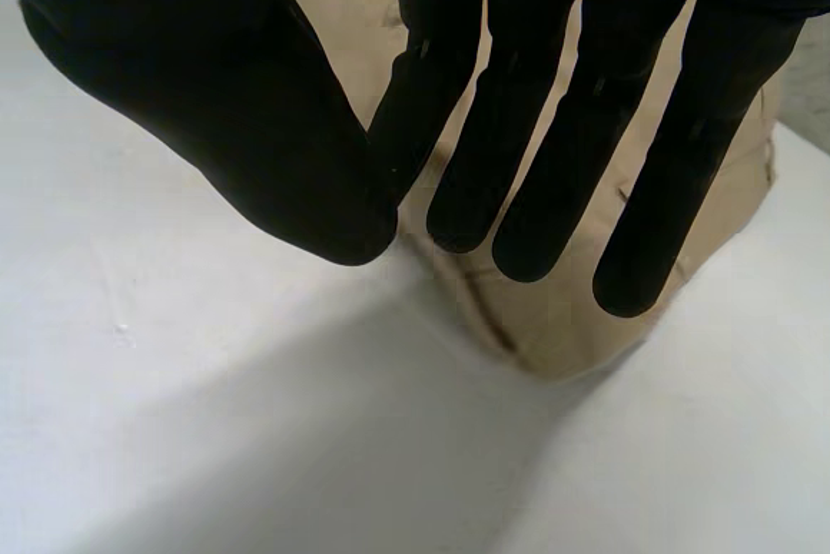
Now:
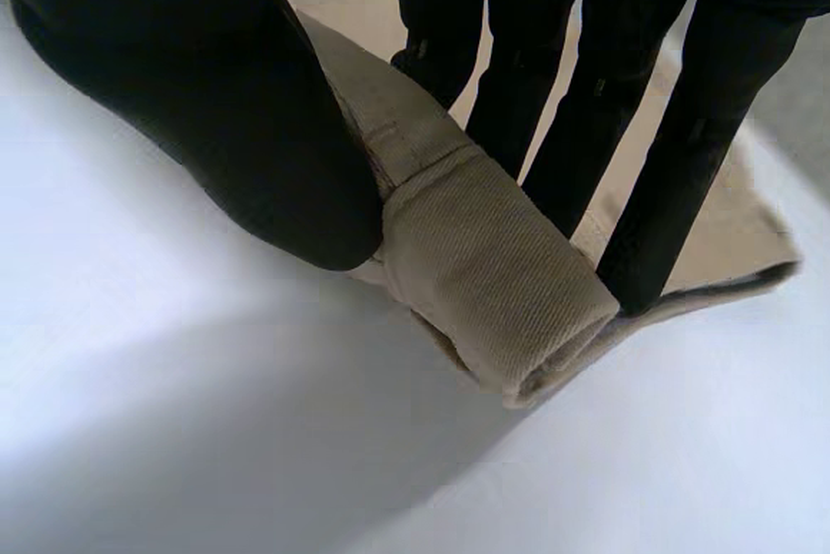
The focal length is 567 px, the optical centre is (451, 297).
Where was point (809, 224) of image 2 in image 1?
[825, 180]
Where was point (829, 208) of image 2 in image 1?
out of view
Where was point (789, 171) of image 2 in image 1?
[791, 132]
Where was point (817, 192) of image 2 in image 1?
[824, 149]
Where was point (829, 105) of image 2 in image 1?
[819, 59]
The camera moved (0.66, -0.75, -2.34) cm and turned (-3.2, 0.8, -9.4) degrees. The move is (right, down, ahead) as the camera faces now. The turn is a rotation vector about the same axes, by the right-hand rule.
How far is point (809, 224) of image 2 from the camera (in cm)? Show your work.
In image 1: (825, 180)
Lens distortion: small
Without the rotation = (825, 180) rotated by (3.2, -0.8, 9.4) degrees = (834, 210)
Parallax in x = 834 - 809 = 25 px
Pixels from centre = 834 - 451 = 383 px
Depth = (focal length × move right - pixels from centre × move ahead) / parallax = (567 × 0.66 - 383 × (-2.34)) / 25 = (374.22 - (-896.22)) / 25 = 1270.44 / 25 = 50.8 cm
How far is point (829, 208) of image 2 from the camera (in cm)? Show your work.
In image 1: out of view, so can't triangulate
Depth by eye ≈ 57.0 cm
